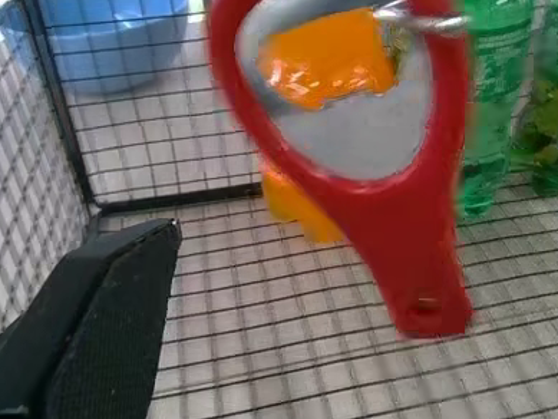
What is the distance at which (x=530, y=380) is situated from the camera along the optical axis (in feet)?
0.68

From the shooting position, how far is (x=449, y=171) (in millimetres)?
106

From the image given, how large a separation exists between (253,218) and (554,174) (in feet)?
0.52

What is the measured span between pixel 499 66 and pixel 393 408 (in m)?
0.14

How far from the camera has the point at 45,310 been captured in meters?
0.07

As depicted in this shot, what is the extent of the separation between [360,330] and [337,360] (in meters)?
0.02

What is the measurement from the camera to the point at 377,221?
0.377 feet

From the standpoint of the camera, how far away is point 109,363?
0.236 feet

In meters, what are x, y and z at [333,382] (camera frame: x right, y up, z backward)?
(0.021, -0.066, -0.215)

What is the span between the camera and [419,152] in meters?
0.10

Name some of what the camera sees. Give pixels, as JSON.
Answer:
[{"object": "red bottle opener", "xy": [349, 124]}, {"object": "blue bowl", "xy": [98, 29]}]

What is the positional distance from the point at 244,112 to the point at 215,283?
16.7 cm

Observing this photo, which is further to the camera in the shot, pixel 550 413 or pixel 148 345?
pixel 550 413

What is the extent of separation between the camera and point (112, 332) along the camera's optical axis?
0.240ft

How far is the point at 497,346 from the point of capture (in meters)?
0.22

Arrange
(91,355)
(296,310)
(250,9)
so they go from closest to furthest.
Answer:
1. (91,355)
2. (250,9)
3. (296,310)

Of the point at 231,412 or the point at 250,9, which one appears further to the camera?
the point at 231,412

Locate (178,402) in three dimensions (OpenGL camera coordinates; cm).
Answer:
(-3.7, -7.2, -21.4)
